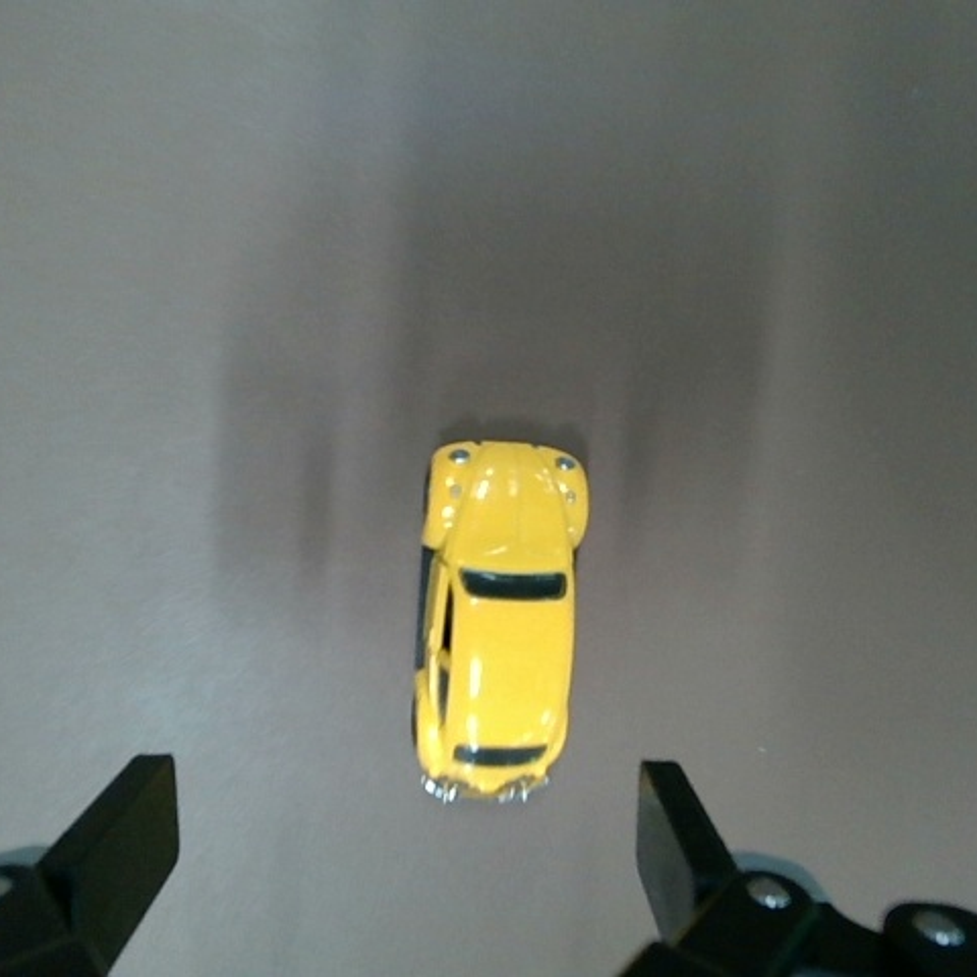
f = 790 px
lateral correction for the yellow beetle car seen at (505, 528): right
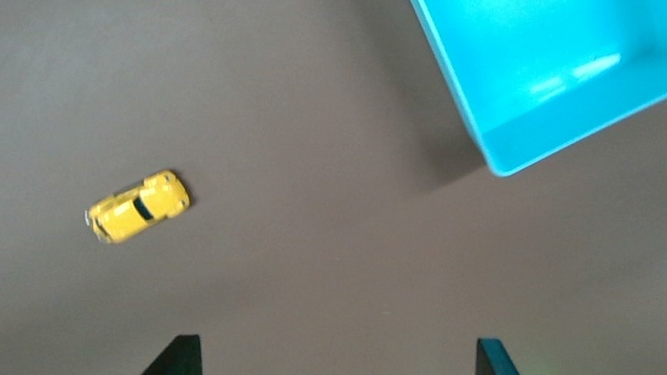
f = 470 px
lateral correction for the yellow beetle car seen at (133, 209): left
